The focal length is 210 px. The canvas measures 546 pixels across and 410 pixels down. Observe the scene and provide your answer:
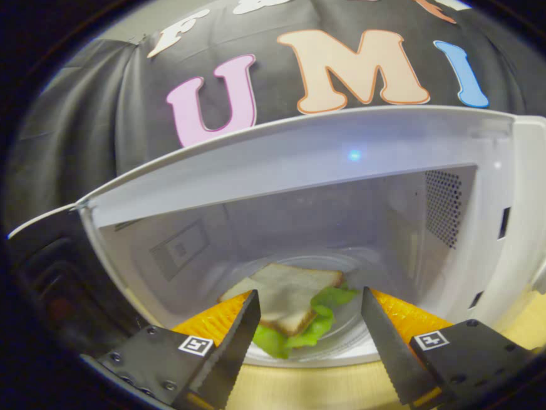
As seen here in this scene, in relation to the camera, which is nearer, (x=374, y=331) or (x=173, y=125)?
(x=374, y=331)

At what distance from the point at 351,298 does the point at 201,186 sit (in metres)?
0.209

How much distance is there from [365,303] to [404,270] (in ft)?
0.362

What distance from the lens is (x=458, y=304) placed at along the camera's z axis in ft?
0.294

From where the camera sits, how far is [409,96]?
1.127 feet

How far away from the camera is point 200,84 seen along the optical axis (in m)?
0.447

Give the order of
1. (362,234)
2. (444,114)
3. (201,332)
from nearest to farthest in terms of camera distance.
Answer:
(444,114)
(201,332)
(362,234)

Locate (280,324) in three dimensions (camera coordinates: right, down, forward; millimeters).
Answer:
(2, 127, 157)

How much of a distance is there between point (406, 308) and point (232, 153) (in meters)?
0.135

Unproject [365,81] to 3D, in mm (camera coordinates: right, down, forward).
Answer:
(208, -352, 362)

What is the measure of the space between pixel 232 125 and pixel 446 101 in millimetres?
594

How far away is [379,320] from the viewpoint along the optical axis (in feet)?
0.277

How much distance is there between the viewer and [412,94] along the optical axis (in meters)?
0.338

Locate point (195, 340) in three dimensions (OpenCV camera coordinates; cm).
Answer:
(-3.9, 6.7, 6.5)

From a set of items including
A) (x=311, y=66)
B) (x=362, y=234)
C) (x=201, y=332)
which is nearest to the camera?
(x=201, y=332)

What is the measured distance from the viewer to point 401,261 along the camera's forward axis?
192 mm

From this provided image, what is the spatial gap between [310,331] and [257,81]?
570 mm

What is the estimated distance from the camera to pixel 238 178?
90 mm

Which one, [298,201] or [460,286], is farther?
[298,201]

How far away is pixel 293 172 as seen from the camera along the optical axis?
84mm

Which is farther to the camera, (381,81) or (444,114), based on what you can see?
(381,81)

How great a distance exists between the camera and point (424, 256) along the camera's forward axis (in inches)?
5.57

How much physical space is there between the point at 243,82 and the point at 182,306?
55.4 centimetres
